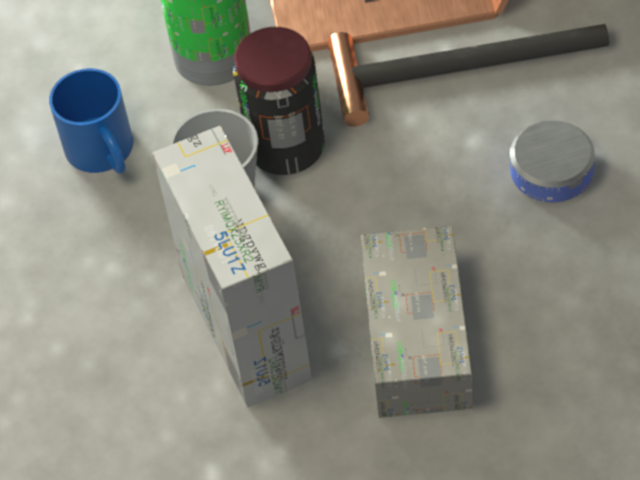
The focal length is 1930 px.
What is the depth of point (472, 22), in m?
2.10
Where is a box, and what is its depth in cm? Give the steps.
Pixel: (416, 322)
Edge pixels: (408, 230), (426, 412)
Apparent span = √((426 - 408)² + (412 - 230)²) = 183 px
Physical span ≈ 17.9 cm
Depth = focal length · physical span / apparent span = 1930 · 17.9 / 183 = 188.8 cm
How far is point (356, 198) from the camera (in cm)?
198.2
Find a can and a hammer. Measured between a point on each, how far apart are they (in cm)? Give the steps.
Can: pixel (552, 161), depth ≈ 194.6 cm
Hammer: pixel (445, 62), depth ≈ 204.6 cm
Difference across the image ≈ 14.9 cm
Depth difference = 204.6 - 194.6 = 10.0 cm
Total distance = √(difference across the image² + depth difference²) = √(14.9² + 10.0²) = 17.9 cm
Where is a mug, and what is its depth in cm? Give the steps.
Pixel: (89, 105)
Edge pixels: (78, 70), (104, 171)
Apparent span = √((104 - 78)² + (171 - 70)²) = 104 px
Physical span ≈ 10.8 cm
Depth = focal length · physical span / apparent span = 1930 · 10.8 / 104 = 200.4 cm
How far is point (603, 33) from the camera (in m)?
2.05
